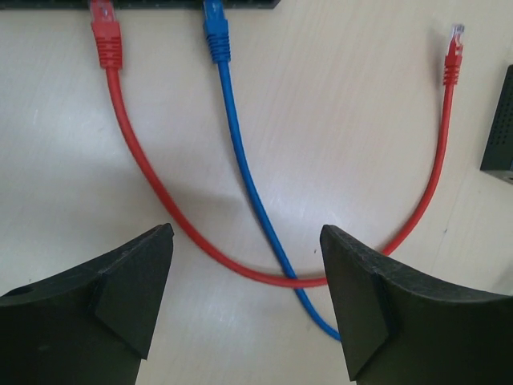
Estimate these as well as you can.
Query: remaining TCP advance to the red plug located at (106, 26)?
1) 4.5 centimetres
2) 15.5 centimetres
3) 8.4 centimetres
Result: 3
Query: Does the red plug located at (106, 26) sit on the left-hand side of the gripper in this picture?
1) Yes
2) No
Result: 1
